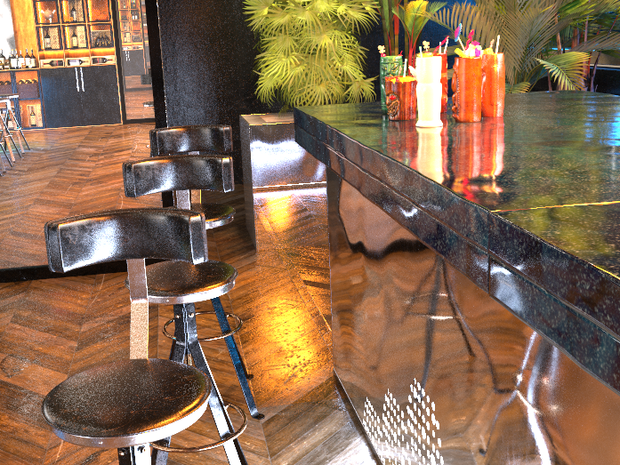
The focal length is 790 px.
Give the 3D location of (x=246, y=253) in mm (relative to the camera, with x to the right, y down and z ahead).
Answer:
(-432, 145, 5383)

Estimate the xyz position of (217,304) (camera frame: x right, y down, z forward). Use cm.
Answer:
(-36, 28, 309)

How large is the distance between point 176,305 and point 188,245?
68cm

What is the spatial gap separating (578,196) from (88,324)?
331 cm

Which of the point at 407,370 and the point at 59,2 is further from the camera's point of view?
the point at 59,2

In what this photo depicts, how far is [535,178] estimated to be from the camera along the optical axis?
154 centimetres

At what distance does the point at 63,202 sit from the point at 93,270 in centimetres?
48

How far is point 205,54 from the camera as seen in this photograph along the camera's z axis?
753 cm

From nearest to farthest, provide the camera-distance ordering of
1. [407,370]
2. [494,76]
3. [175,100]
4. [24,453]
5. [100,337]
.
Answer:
[407,370] < [494,76] < [24,453] < [100,337] < [175,100]

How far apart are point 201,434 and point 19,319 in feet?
5.86

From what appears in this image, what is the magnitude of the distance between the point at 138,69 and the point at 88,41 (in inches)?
13.3

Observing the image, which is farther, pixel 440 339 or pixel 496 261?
pixel 440 339

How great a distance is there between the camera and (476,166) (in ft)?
5.53

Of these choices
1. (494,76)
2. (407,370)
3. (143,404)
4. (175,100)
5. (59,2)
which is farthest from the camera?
(175,100)

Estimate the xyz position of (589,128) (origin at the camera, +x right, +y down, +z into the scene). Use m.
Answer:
(0.77, -0.29, 2.18)

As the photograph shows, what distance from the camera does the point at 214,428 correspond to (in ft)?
9.93

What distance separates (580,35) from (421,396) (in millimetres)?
4730

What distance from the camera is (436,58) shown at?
231 centimetres

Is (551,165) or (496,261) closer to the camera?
(496,261)

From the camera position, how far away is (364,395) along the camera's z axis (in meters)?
2.87

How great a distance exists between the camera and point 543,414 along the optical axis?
1.41m

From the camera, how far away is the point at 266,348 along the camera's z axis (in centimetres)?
377

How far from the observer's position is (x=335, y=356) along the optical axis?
11.0 ft
